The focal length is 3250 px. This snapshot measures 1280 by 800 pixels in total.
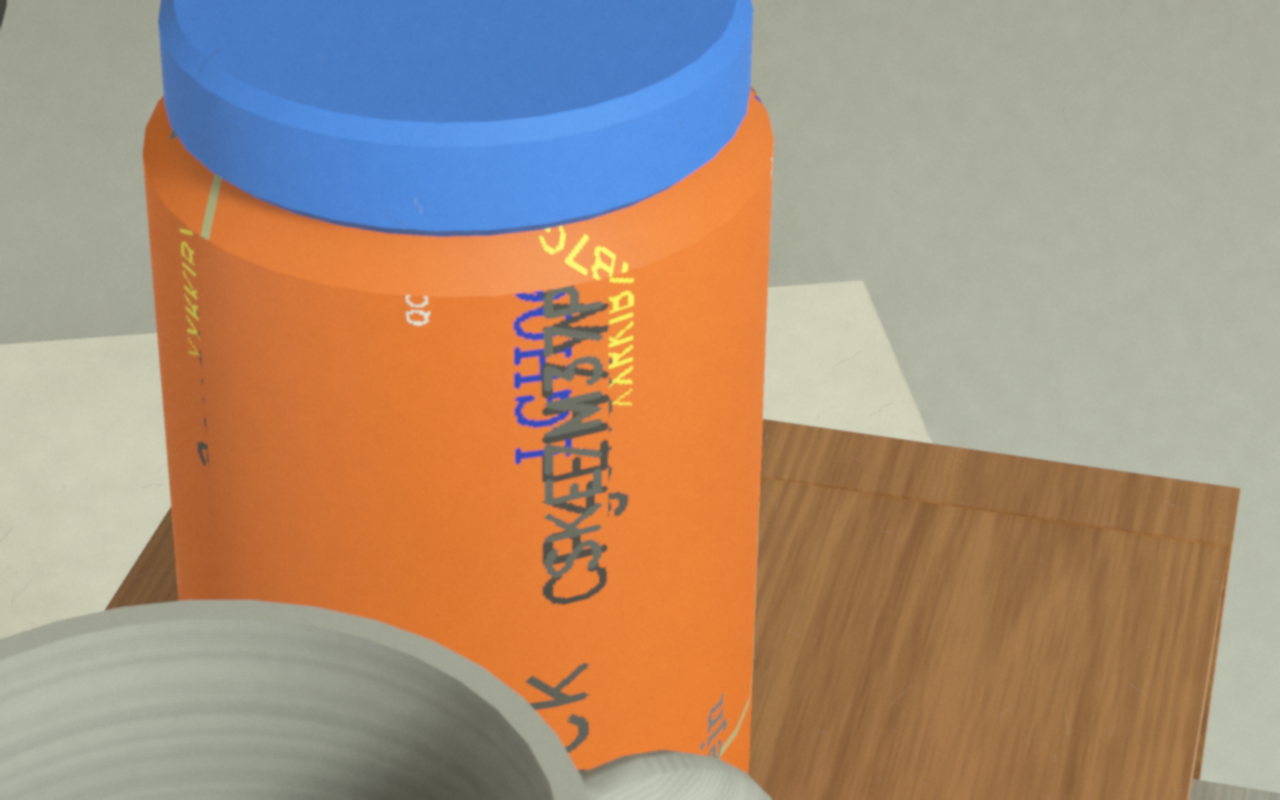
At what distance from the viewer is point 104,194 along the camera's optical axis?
330.0 centimetres

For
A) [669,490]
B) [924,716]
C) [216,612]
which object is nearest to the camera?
[216,612]

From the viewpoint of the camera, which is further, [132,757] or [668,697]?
[668,697]

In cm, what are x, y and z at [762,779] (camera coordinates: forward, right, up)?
(47.1, 1.8, -5.5)

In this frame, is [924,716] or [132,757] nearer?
[132,757]

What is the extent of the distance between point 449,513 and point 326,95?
0.054 meters

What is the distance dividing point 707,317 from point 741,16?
0.120ft

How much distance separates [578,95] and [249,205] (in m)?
0.042

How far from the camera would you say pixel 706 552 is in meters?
0.416

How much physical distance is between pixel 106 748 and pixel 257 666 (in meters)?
0.018

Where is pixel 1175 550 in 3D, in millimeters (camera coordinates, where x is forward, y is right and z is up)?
(520, 86, -24)

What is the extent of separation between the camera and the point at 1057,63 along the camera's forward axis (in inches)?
140.48

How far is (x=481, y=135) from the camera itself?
1.211 ft

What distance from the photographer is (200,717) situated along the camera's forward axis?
12.70 inches

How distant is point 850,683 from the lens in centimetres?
49.0

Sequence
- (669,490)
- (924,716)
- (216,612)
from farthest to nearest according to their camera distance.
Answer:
(924,716), (669,490), (216,612)

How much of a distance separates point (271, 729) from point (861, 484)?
223 mm

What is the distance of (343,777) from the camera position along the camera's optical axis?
0.324 m

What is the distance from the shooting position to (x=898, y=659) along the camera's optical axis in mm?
495

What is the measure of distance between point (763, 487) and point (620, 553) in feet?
0.434

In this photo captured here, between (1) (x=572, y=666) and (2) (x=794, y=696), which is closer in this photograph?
(1) (x=572, y=666)

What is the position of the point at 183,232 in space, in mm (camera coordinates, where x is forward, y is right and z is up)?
(390, -55, 20)

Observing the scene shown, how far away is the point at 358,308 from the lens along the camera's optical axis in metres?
0.378
